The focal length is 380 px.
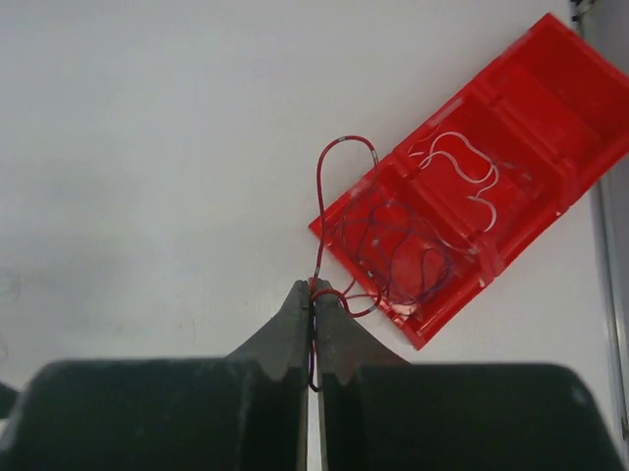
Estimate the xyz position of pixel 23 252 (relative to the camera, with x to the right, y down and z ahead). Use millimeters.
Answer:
(-377, 15, 489)

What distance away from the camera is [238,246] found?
18.74 inches

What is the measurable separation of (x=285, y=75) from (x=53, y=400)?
0.529 m

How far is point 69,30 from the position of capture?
0.532m

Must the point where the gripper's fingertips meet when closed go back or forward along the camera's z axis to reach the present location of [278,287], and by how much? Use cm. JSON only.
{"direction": "forward", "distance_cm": 31.7}

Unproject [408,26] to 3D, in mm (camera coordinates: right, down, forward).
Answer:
(124, -286, 507)

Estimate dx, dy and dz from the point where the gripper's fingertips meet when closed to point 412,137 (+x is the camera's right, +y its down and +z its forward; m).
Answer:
(0.104, -0.127, 0.256)

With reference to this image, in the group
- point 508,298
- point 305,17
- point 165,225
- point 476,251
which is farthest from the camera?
point 305,17

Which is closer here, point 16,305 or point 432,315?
point 432,315

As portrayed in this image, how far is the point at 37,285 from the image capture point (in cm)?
48.2

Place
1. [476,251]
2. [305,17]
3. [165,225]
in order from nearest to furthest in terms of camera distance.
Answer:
[476,251], [165,225], [305,17]

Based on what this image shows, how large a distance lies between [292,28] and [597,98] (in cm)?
38.5

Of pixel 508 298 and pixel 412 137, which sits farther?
pixel 508 298

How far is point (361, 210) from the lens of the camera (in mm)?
468

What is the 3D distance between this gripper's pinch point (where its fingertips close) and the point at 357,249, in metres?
0.318

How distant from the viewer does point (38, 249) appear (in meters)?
0.488

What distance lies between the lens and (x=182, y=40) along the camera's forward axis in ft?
1.709

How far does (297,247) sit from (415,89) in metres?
0.255

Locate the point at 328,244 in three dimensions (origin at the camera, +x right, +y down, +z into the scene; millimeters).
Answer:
(13, 4, 396)

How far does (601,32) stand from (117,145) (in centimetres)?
67.2

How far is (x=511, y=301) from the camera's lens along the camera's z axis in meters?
0.452

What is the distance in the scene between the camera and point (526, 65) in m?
0.481

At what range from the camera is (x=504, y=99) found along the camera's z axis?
1.336ft

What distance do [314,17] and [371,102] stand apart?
14.7 cm

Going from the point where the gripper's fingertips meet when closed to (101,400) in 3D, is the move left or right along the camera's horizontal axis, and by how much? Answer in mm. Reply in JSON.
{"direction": "left", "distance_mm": 16}

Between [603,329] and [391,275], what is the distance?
25.4 centimetres

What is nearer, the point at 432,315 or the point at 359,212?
the point at 432,315
